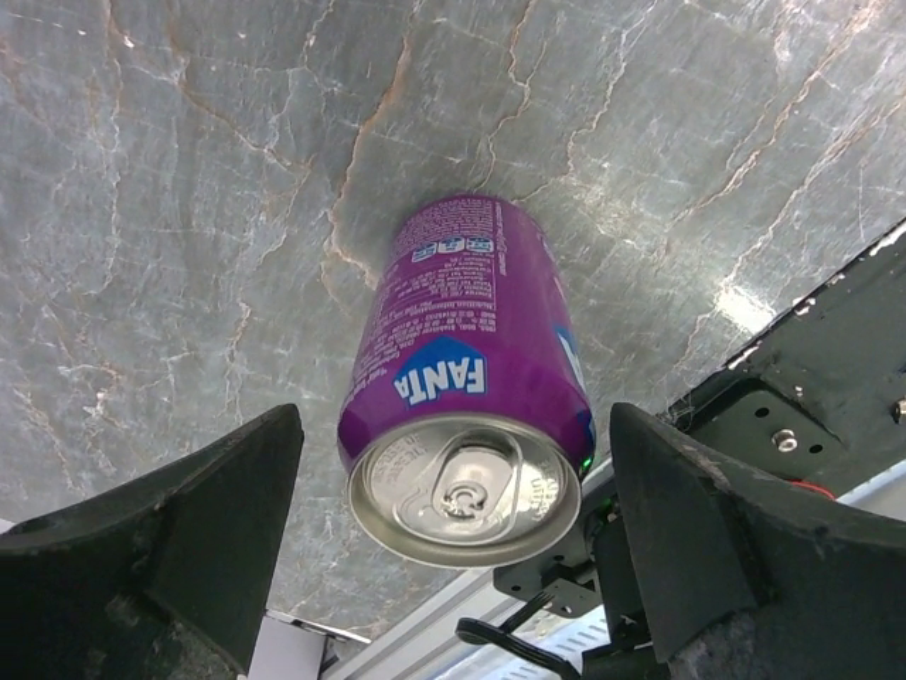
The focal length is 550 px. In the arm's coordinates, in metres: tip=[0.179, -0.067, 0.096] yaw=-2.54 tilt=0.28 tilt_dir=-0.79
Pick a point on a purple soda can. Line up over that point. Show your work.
Purple soda can: at (467, 428)
Spot straight below the gripper: (452, 410)
Gap right in the image: about 0.005 m
Gap up in the image: about 0.017 m (as if seen from straight overhead; perspective puts the point's pixel below the landing spot)
Image right, in the arm's axes = (cos(yaw), sin(yaw)) = (cos(-2.54), sin(-2.54)) = (-0.824, -0.566)
Image up, in the arm's axes = (-sin(yaw), cos(yaw)) = (0.566, -0.824)
Move = gap right * image right + gap up * image up = 0.005 * (-0.824, -0.566) + 0.017 * (0.566, -0.824) = (0.006, -0.017) m
Target = tip + move = (0.179, -0.067) + (0.006, -0.017) = (0.185, -0.084) m
Distance to move = sqrt(0.006^2 + (-0.017)^2) = 0.018 m
Lined up before moving (within 0.02 m)? 0.018 < 0.02, so yes
